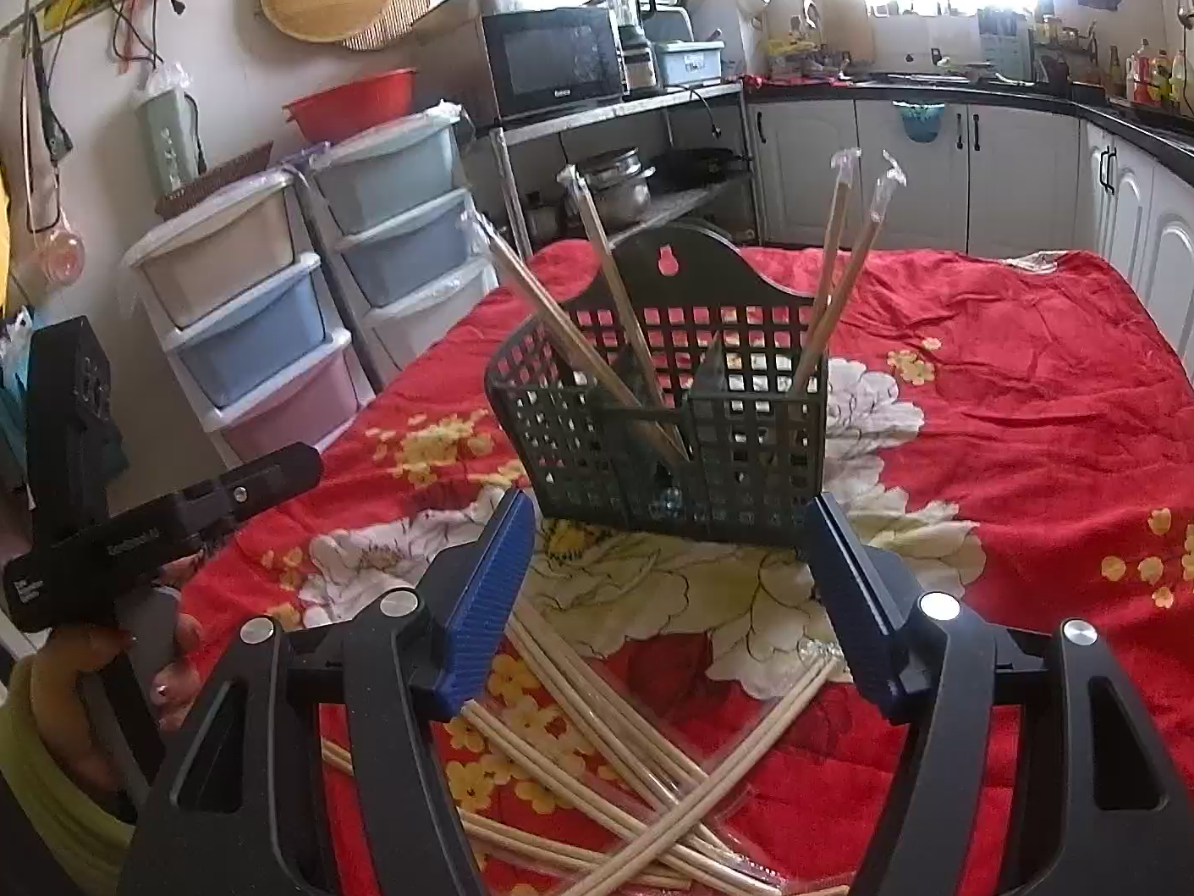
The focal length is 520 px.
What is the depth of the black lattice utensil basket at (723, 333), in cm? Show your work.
Physical size ≈ 16.9 cm
Opposite edges: (647, 530), (666, 226)
Apparent size = √((666 − 647)² + (530 − 226)²) = 305 px
Depth = focal length × physical size / apparent size = 520 × 16.9 / 305 = 28.8 cm
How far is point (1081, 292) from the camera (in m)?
0.409
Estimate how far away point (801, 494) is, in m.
0.243
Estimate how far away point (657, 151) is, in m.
2.001
